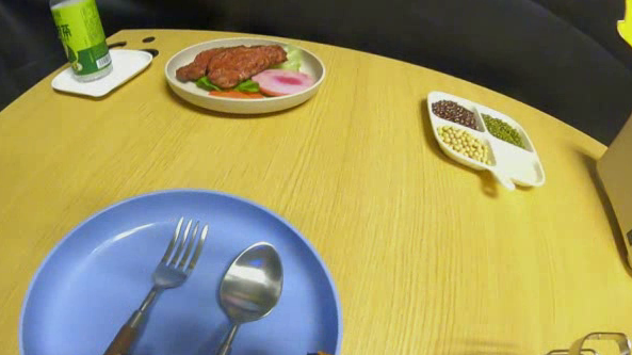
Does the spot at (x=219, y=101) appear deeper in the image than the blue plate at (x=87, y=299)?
yes
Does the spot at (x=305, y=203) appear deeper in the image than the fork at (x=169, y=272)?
yes
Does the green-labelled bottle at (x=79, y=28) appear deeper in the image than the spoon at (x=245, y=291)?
yes
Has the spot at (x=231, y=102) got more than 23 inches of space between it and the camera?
no
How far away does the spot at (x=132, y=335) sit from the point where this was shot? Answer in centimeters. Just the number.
16.5
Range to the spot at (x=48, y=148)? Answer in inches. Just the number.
11.6
